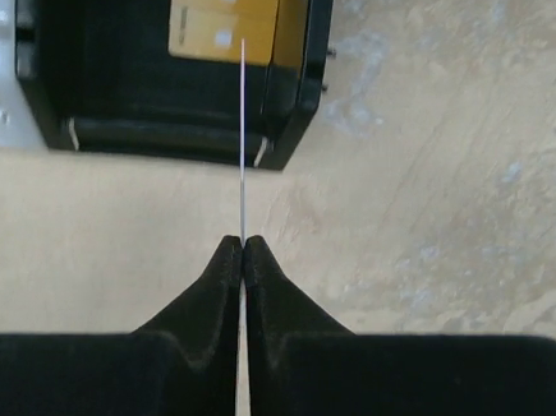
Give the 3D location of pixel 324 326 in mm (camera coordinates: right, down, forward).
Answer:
(7, 19, 83)

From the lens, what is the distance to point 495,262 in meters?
0.341

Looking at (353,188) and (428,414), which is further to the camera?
(353,188)

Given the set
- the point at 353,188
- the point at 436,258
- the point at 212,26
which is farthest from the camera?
the point at 436,258

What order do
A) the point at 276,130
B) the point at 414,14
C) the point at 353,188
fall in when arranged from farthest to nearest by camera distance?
the point at 353,188 → the point at 414,14 → the point at 276,130

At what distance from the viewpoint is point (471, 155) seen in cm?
31.2

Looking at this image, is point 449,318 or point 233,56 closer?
point 233,56

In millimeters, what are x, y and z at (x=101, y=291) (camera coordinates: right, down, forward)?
(-108, 51, 303)

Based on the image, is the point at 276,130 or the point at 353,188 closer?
the point at 276,130

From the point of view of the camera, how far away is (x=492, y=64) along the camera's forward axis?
296 millimetres

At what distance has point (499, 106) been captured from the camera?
12.01 inches

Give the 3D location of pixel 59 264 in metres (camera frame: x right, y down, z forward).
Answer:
(-0.131, 0.034, 0.293)

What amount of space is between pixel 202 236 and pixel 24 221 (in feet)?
0.339

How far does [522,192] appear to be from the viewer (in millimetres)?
327

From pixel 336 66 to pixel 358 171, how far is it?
0.208 feet

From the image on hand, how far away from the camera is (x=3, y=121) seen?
0.216m

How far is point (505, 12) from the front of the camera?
0.941 feet

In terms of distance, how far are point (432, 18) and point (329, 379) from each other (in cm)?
28.7

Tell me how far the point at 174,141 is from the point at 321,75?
7.8cm

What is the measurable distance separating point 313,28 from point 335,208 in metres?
0.135

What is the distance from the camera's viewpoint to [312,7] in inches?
7.63

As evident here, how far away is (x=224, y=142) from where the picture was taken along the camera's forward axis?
24.1 cm

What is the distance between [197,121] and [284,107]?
0.051m
